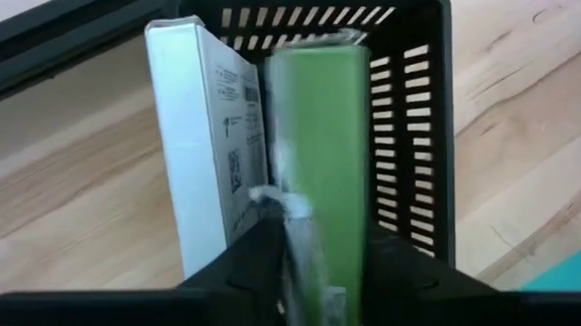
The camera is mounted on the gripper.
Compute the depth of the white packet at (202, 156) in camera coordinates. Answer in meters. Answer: 0.082
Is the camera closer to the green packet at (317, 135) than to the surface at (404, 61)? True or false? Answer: True.
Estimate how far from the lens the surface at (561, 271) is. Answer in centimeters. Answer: 24.3
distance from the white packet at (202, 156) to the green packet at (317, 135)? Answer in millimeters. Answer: 31
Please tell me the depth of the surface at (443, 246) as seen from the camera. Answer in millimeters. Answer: 152
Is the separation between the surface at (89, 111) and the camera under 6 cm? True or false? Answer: False.
